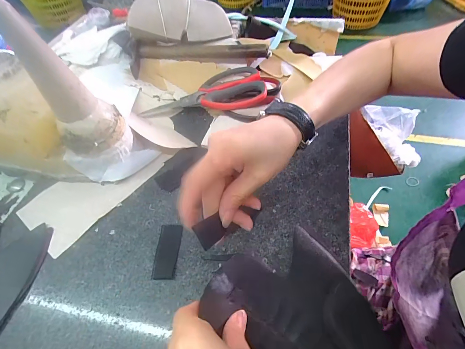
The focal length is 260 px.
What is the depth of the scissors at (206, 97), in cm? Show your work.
Opposite edges: (138, 115), (281, 85)
True size parallel to the image plane ~ 22.6 cm
Size in pixels = sqrt((281 - 138)**2 + (115 - 85)**2) = 146 px
Depth = focal length * true size / size in pixels = 260 * 22.6 / 146 = 40.2 cm
